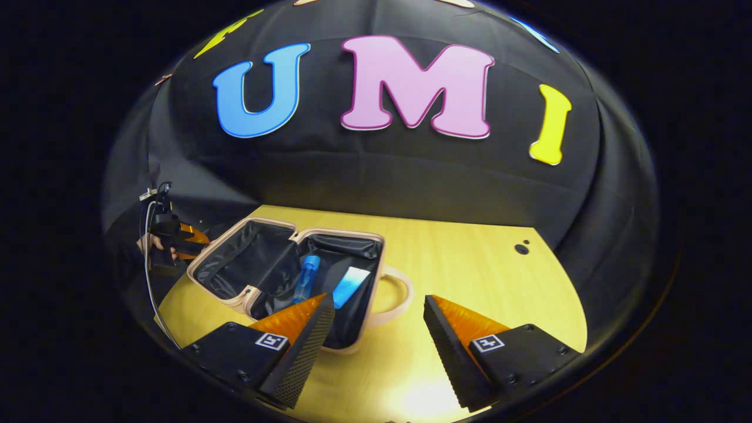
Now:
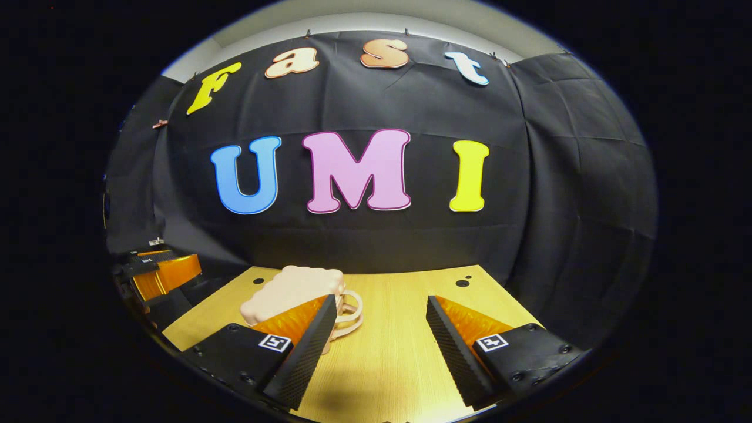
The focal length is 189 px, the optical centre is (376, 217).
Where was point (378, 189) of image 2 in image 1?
[450, 108]
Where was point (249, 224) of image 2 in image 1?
[256, 151]
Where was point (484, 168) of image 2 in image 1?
[566, 121]
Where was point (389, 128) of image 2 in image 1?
[467, 46]
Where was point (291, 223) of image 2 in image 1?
[315, 145]
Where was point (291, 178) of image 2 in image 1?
[321, 83]
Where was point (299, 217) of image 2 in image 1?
[327, 136]
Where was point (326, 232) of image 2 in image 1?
[365, 157]
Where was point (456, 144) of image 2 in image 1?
[542, 87]
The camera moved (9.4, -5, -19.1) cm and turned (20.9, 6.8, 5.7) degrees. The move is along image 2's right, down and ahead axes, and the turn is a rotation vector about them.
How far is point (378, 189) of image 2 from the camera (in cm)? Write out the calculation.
In image 1: (450, 108)
Lens distortion: too large to triangulate
Depth by eye ≈ 62.8 cm
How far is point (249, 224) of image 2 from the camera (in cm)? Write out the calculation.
In image 1: (256, 151)
Lens distortion: too large to triangulate
Depth by eye ≈ 63.6 cm
